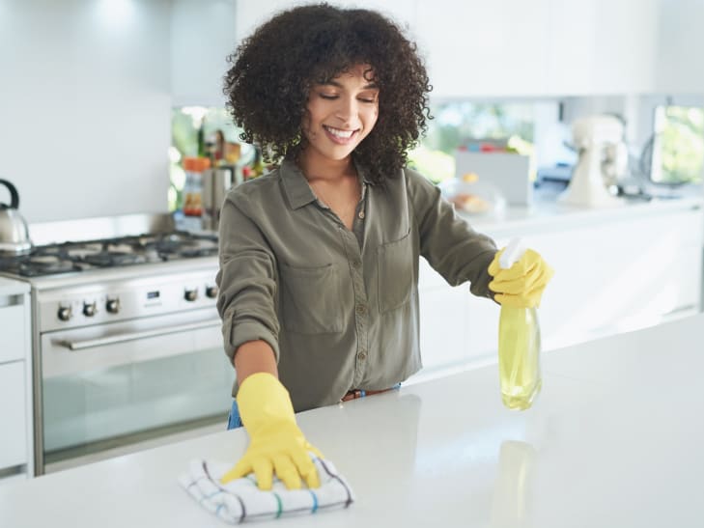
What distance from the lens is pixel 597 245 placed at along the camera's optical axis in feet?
13.8

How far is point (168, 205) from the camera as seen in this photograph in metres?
3.70

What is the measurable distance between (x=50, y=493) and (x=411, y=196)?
90 centimetres

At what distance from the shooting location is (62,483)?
1.35 meters

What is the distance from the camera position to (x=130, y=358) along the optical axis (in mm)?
2874

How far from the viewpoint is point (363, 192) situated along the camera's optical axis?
6.22ft

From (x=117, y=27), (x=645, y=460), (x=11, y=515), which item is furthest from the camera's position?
(x=117, y=27)

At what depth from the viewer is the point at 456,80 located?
3.92 m

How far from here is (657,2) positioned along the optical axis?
4.72 m

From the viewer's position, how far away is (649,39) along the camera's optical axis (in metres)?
4.72

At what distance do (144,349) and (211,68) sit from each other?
99 cm

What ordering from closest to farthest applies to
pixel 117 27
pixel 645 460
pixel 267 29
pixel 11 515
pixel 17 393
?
pixel 11 515 < pixel 645 460 < pixel 267 29 < pixel 17 393 < pixel 117 27

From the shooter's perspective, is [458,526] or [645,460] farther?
[645,460]

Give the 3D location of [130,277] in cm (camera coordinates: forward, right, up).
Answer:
(285, -58, -4)

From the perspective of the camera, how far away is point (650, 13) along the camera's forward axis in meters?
4.69

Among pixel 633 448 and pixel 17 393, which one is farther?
pixel 17 393

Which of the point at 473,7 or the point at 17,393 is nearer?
the point at 17,393

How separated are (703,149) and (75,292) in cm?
301

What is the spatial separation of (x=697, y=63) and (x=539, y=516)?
3.79 m

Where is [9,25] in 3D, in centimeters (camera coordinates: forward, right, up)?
(322, -102, 71)

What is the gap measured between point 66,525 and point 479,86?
3.05 meters

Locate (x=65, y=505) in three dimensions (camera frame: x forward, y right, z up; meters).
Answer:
(1.27, -0.34, -0.28)

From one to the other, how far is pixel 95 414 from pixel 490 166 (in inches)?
82.0
